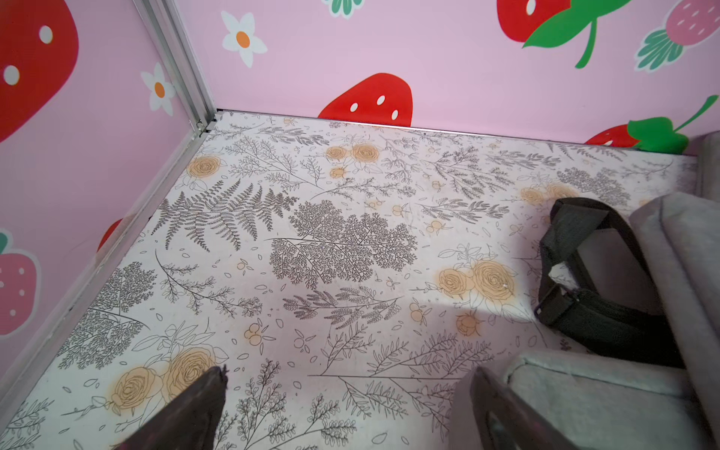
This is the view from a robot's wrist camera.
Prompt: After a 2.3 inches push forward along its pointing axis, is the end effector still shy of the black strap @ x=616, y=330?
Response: Yes.

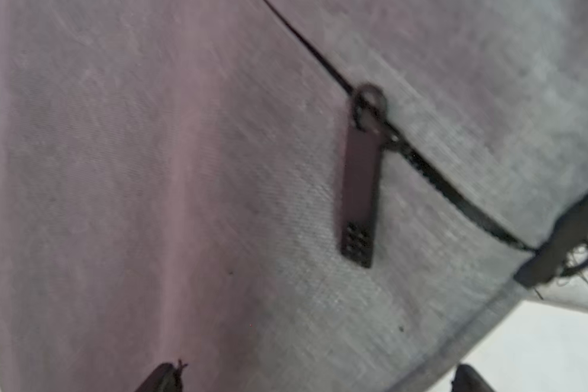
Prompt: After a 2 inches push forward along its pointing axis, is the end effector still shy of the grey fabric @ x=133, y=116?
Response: Yes.

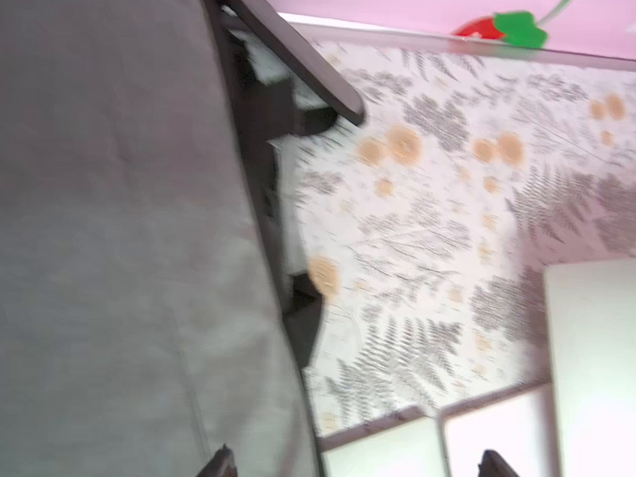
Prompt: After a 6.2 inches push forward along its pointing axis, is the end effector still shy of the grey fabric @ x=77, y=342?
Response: No.

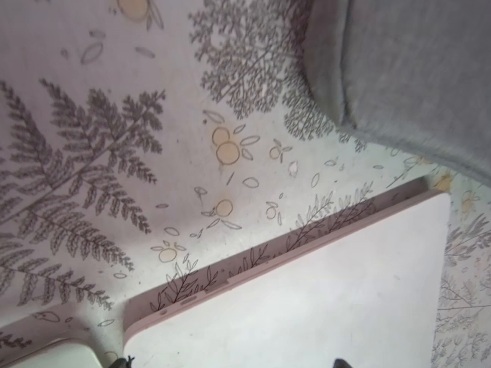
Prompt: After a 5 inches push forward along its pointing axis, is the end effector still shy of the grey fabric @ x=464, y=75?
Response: No.

